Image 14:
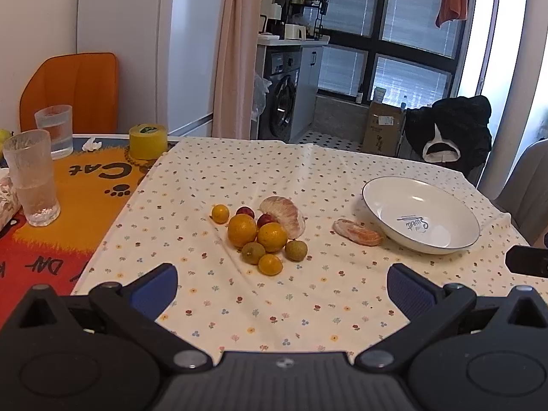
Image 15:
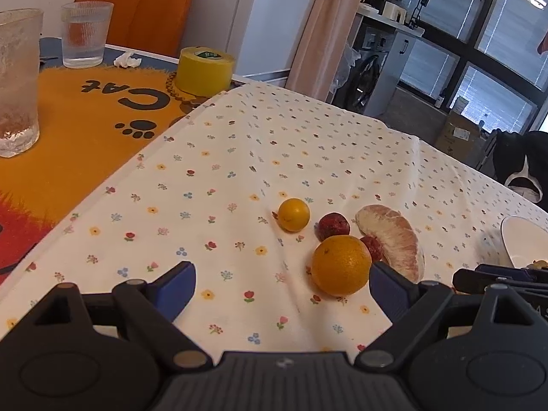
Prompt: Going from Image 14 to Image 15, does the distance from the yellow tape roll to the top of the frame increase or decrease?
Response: Decrease.

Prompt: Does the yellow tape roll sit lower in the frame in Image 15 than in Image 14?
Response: No.

